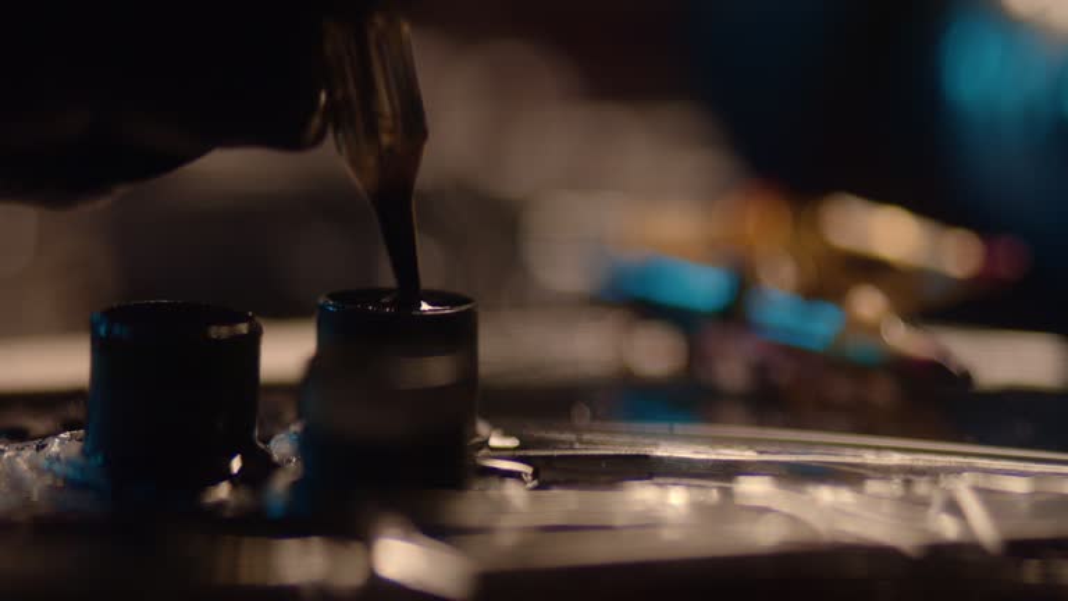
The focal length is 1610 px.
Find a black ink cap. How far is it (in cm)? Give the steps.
Pixel: (173, 394)
Edges: (148, 489), (195, 303)
Apparent size = √((195 - 148)² + (489 - 303)²) = 192 px
Actual size ≈ 1.4 cm
Depth = focal length · actual size / apparent size = 1610 · 1.4 / 192 = 11.7 cm
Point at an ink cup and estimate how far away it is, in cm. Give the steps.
Pixel: (390, 393)
Edges: (363, 490), (423, 291)
Apparent size = √((423 - 363)² + (490 - 291)²) = 208 px
Actual size ≈ 1.5 cm
Depth = focal length · actual size / apparent size = 1610 · 1.5 / 208 = 11.6 cm
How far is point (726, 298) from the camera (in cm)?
17.5
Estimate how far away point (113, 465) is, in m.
0.116
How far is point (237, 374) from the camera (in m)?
0.117
